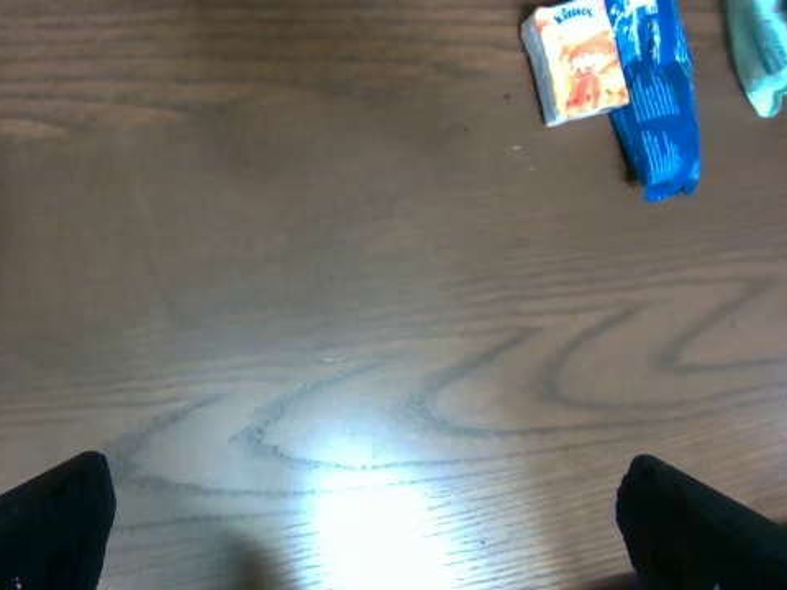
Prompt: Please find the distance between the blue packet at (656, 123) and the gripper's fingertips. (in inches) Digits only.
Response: 14.1

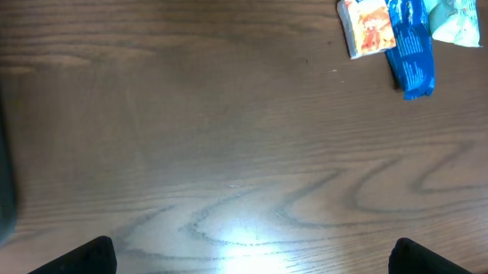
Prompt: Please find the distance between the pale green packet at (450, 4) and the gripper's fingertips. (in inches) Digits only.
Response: 17.3

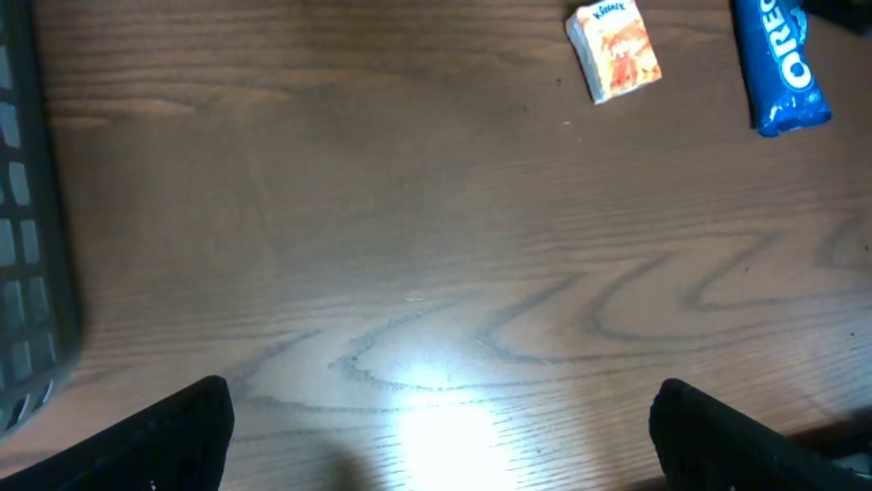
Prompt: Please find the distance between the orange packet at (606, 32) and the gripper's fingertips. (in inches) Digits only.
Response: 13.5

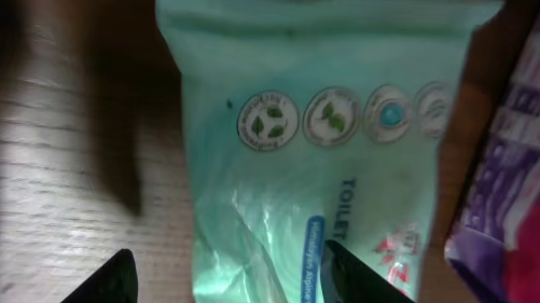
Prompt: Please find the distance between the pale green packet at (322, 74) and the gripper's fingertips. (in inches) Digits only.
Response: 2.5

